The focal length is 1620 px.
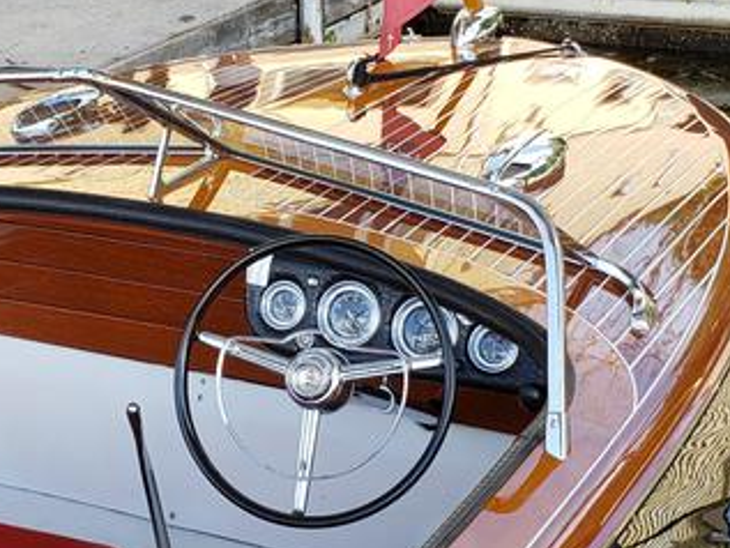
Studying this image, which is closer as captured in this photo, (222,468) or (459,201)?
(459,201)

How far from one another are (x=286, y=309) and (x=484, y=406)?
1.24ft

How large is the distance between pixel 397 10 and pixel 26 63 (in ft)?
8.78

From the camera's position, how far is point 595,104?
3428mm

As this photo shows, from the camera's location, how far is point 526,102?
11.1 ft

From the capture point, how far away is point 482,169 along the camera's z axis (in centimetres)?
291

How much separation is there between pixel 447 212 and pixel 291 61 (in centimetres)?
124

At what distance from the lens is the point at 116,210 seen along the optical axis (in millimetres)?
2631

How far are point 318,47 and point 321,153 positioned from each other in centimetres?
116

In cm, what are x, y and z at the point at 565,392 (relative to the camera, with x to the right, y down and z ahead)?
(27, 16, 221)

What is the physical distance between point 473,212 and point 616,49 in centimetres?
453

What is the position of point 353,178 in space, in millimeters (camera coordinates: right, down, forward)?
(-20, -159, 2712)

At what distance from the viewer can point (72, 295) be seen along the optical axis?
304cm

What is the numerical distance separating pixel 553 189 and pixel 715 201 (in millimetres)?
348

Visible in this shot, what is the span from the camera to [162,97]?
2.57m

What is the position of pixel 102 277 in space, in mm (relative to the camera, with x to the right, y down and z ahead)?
(-484, 6, 2973)

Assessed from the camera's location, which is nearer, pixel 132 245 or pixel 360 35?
pixel 132 245

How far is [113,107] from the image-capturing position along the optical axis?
10.5 feet

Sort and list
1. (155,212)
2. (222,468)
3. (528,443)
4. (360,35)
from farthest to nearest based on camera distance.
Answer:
(360,35)
(222,468)
(155,212)
(528,443)

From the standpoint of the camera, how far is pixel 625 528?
216cm

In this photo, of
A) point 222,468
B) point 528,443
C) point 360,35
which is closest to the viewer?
point 528,443

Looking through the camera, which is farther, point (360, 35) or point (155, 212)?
point (360, 35)

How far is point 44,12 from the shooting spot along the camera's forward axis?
20.9 feet
